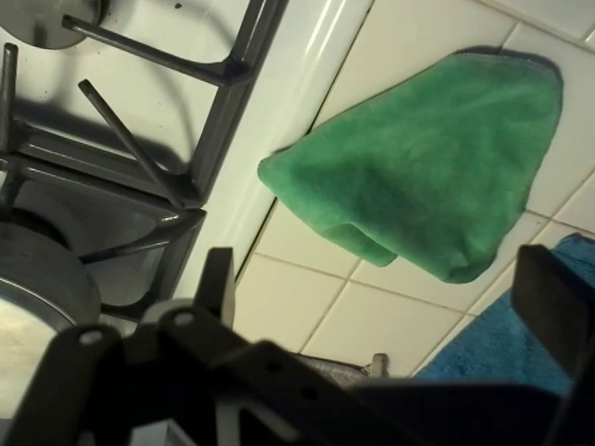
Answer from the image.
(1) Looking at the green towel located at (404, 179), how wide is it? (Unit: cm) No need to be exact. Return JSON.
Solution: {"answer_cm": 17}
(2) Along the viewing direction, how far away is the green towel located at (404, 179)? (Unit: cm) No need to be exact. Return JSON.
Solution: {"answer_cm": 35}
